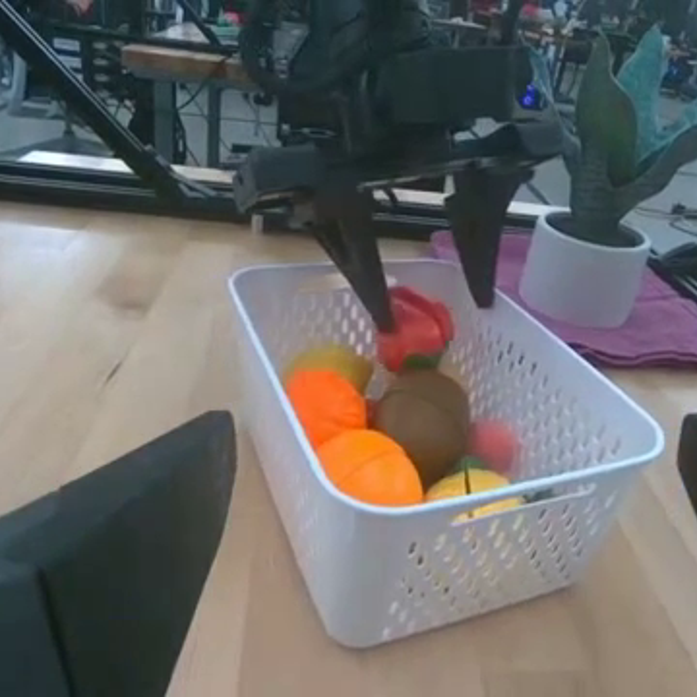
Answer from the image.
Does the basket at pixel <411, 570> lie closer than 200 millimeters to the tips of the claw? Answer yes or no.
yes
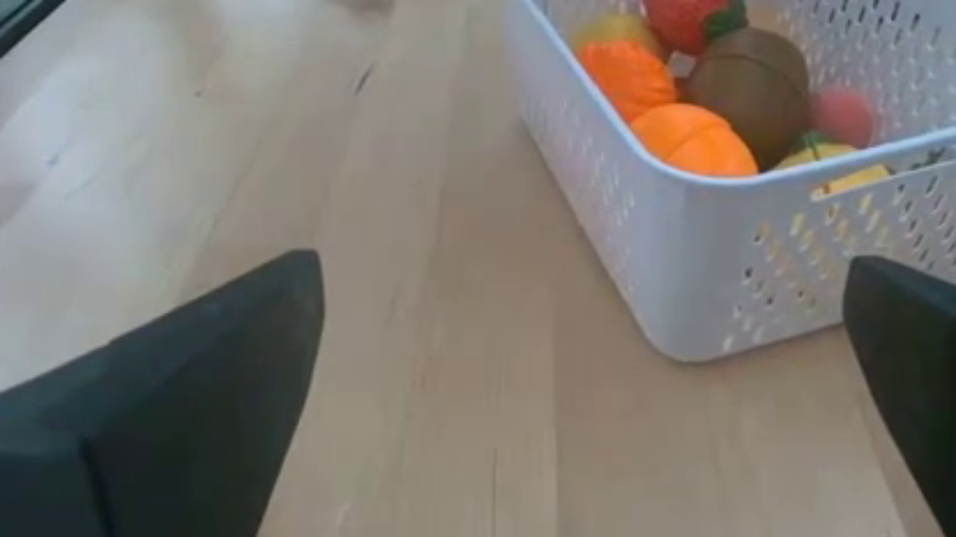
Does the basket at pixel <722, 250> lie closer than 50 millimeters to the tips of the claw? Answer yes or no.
no
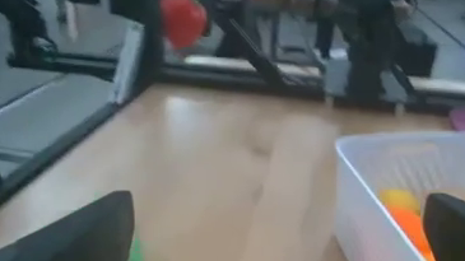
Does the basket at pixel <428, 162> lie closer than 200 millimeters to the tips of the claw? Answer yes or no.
no
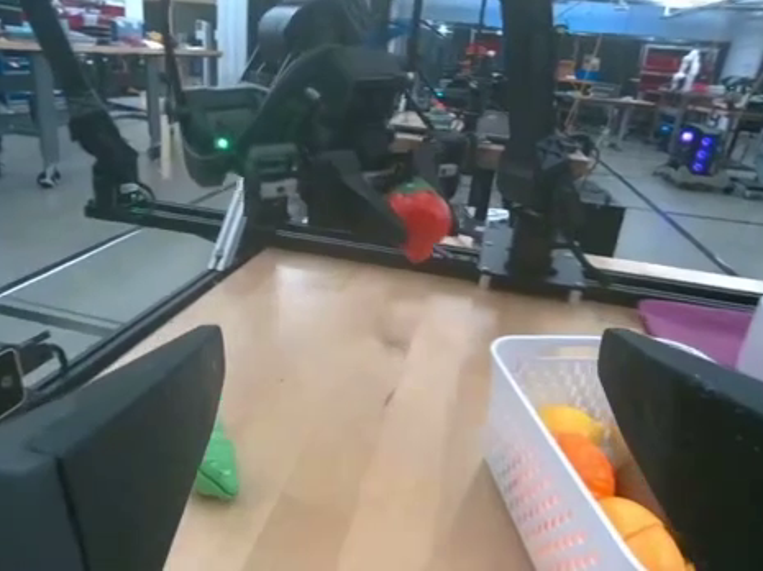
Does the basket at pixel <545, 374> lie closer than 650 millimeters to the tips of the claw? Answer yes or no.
yes
